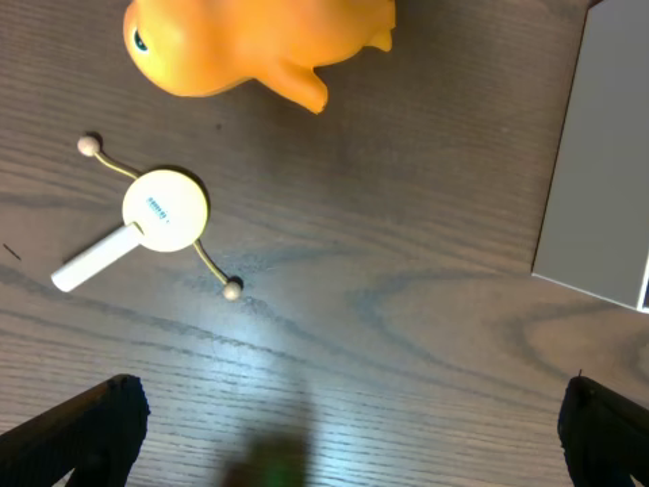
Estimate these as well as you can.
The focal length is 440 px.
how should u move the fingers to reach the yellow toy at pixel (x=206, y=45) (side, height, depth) left 68 millimeters, up 65 millimeters and forward 162 millimeters
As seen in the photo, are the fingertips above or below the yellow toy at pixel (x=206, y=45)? below
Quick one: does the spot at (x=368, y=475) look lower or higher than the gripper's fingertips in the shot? lower
